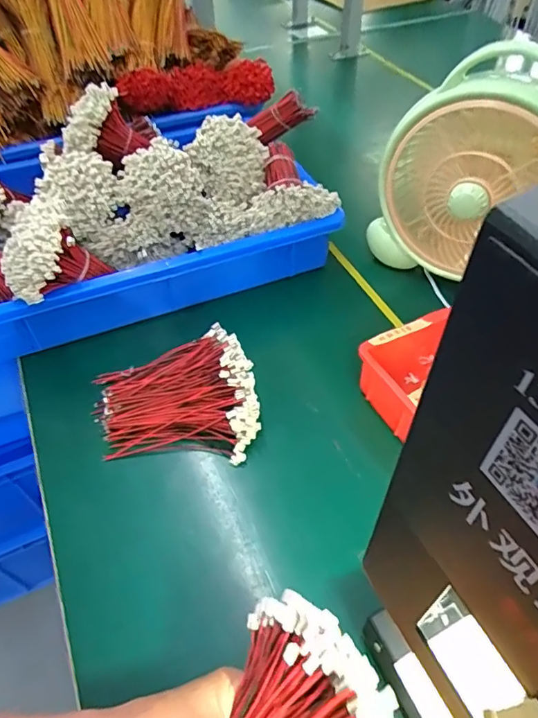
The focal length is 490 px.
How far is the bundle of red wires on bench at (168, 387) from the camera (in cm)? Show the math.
Endpoints: (95, 407), (259, 407)
Actual span ≈ 15.6 cm
Span in pixels = 259 − 95 = 164 px
Distance = focal length × actual span ÷ span in pixels = 490 × 15.6 ÷ 164 = 46.6 cm
